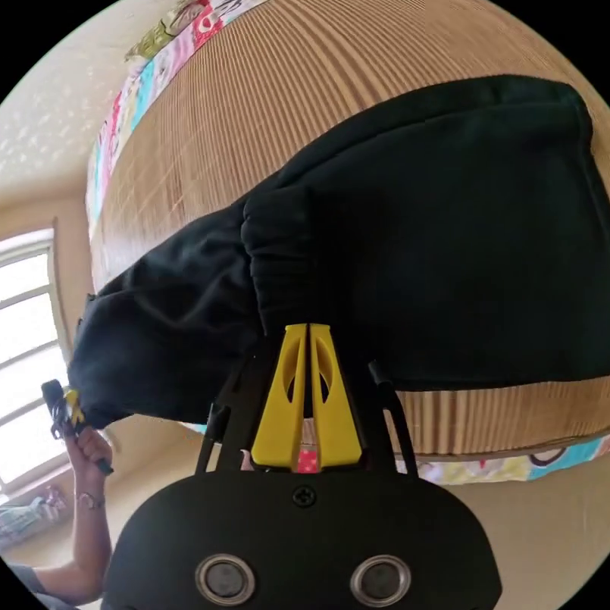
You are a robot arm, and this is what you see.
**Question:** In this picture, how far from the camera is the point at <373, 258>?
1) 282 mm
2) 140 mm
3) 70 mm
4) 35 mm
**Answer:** 2)

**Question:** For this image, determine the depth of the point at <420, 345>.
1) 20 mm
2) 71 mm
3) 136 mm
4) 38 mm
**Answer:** 3)

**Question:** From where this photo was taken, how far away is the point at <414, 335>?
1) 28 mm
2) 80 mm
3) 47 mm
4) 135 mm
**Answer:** 4)

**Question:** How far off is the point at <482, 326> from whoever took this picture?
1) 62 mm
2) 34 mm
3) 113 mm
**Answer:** 3)

